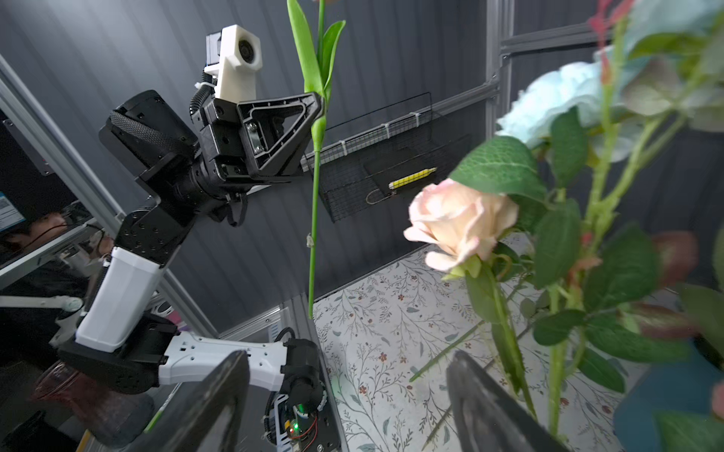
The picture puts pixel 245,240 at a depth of 69 cm.
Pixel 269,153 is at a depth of 23 cm.
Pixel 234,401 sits 8 cm from the camera.
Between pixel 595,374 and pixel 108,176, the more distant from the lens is pixel 108,176.
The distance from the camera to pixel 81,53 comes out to 45 cm.
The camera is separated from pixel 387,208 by 80 cm.
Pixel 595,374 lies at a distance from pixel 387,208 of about 64 cm.
